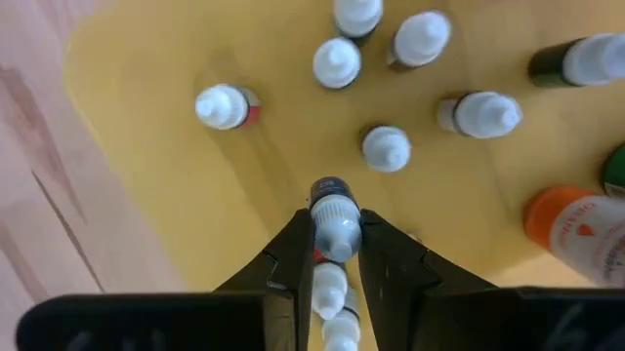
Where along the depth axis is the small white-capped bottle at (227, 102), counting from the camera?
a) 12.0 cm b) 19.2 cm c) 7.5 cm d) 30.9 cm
a

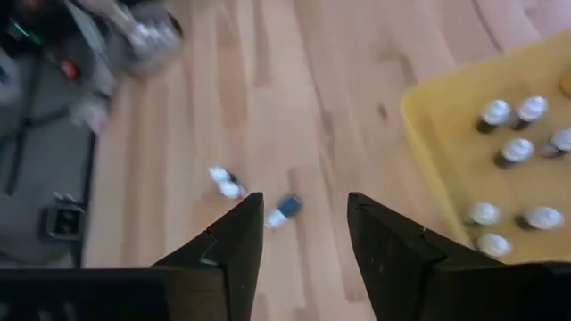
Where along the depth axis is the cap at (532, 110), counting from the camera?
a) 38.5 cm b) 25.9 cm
b

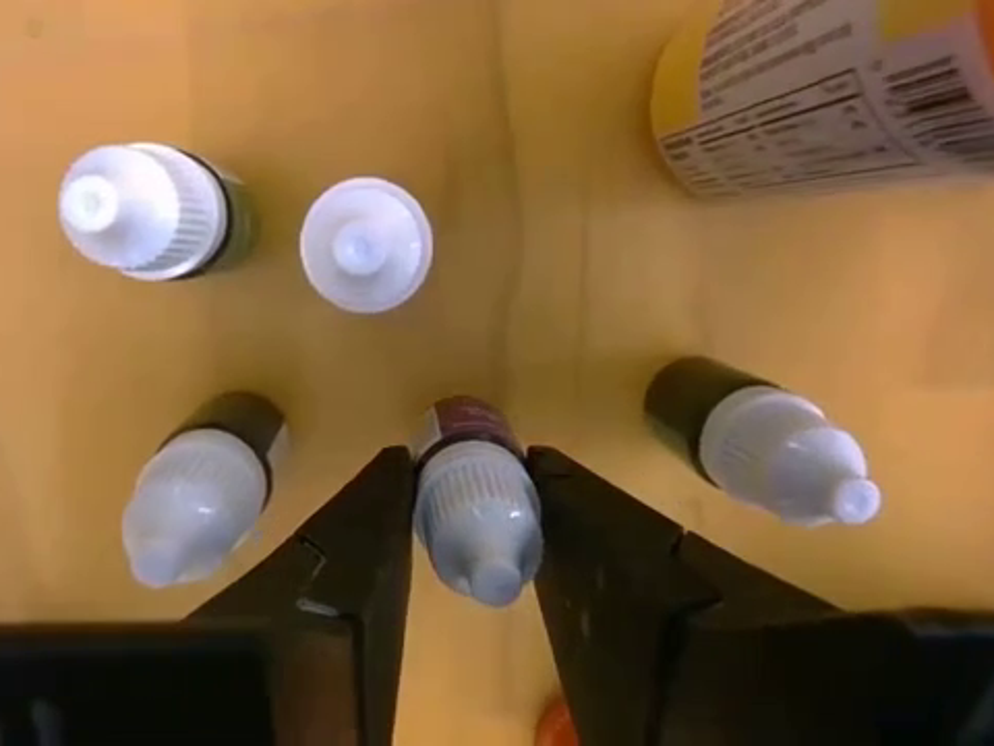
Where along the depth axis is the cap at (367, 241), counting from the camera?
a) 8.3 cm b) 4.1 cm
a

